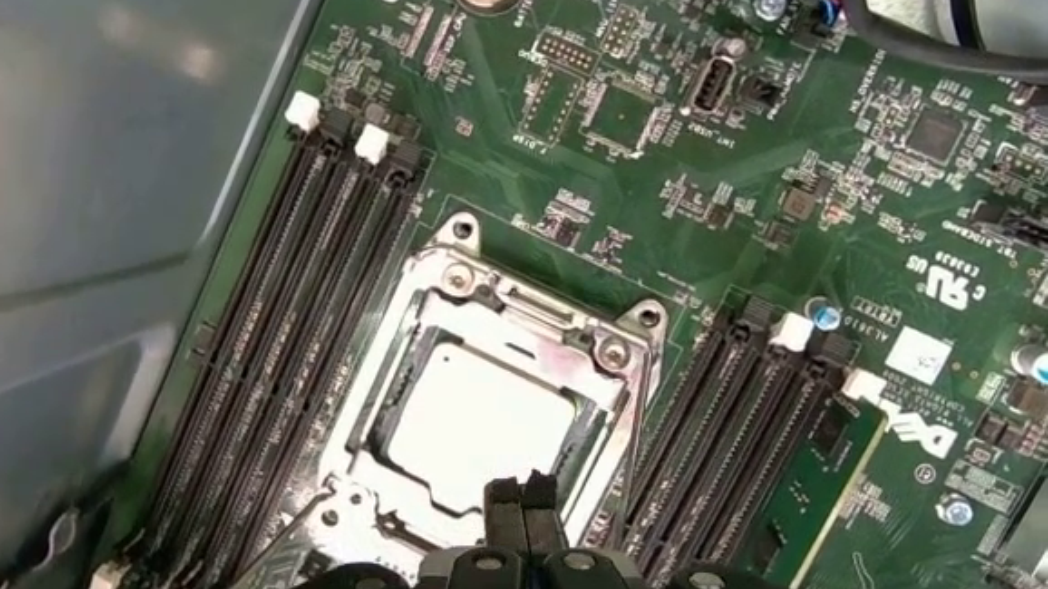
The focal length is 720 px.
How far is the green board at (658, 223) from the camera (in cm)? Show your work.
True size ≈ 20.7 cm
Edges: (303, 60), (1011, 386)
Size in pixels = √((1011 - 303)² + (386 - 60)²) = 779 px
Depth = focal length × true size / size in pixels = 720 × 20.7 / 779 = 19.1 cm
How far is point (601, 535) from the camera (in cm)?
19.8
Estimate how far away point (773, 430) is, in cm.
18.7
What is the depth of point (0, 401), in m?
0.148
